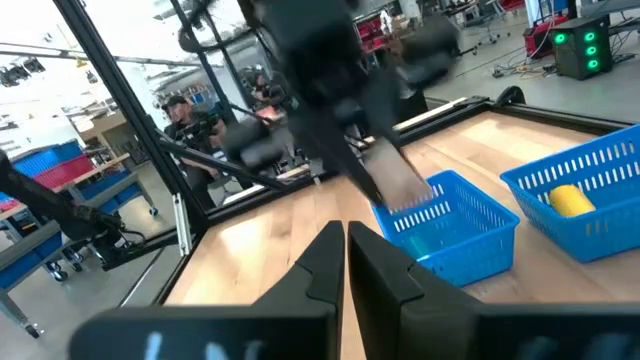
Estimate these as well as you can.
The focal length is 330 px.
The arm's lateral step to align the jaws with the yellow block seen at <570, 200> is 0.241 m to the right.
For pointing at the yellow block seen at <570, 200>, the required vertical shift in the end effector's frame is down.
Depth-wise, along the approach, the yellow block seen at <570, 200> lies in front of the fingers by 0.201 m.
